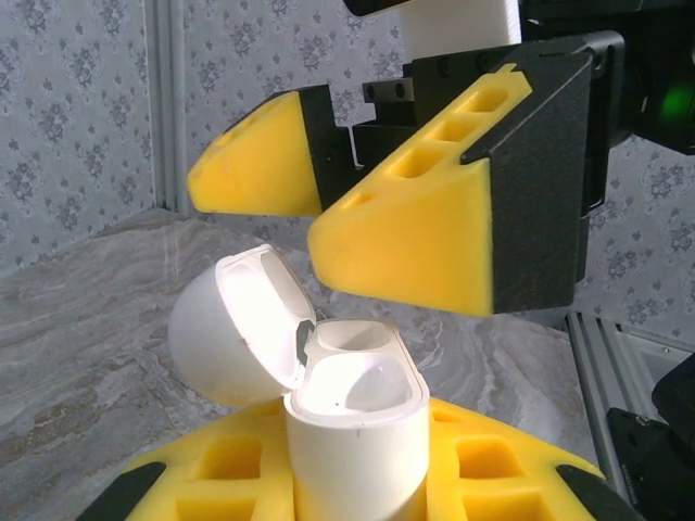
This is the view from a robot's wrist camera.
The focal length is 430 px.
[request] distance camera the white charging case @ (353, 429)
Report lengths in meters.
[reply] approx. 0.053 m
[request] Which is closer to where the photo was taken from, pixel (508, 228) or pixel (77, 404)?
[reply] pixel (508, 228)
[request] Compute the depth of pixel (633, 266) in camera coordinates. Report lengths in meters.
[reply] approx. 0.624 m
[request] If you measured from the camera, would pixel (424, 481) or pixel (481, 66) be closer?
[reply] pixel (424, 481)
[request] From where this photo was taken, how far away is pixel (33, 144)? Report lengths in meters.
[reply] approx. 0.535 m
